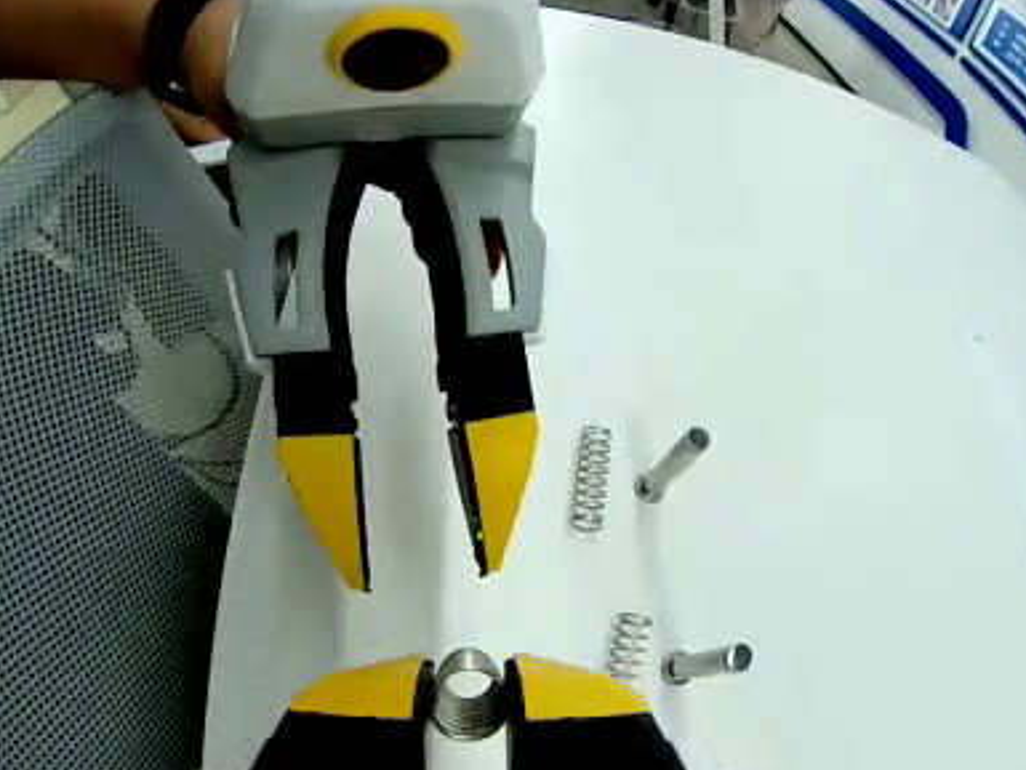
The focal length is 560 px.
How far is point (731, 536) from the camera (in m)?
0.26
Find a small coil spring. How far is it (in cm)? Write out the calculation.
Location: (587, 502)
Opposite edges: (584, 532), (599, 426)
Span in pixels = sqrt((599 - 584)**2 + (532 - 426)**2) = 107 px
Real span ~ 5.2 cm
Depth = focal length * real span / span in pixels = 560 * 5.2 / 107 = 27.2 cm
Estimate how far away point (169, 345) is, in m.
0.26
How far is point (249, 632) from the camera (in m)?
0.22
